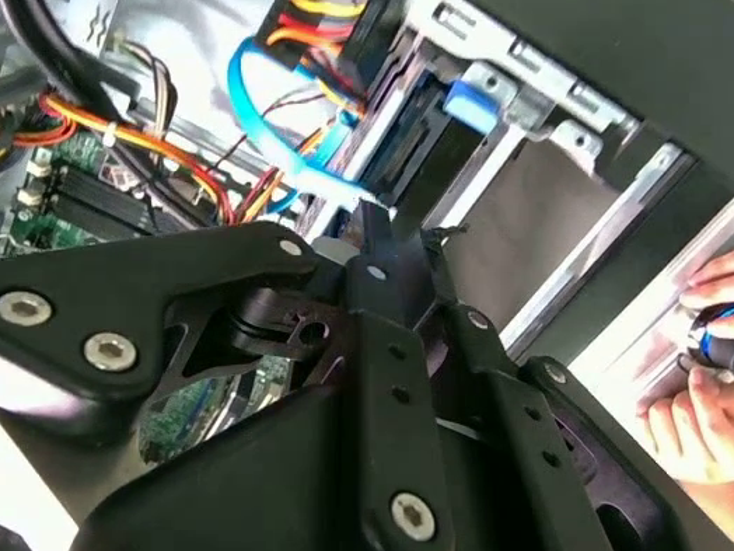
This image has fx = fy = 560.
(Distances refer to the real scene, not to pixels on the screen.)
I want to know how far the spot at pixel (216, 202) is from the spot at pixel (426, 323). roughly 6.8in
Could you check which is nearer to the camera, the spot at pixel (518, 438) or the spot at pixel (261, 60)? The nearer one is the spot at pixel (518, 438).
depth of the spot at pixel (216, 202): Its depth is about 10.7in.
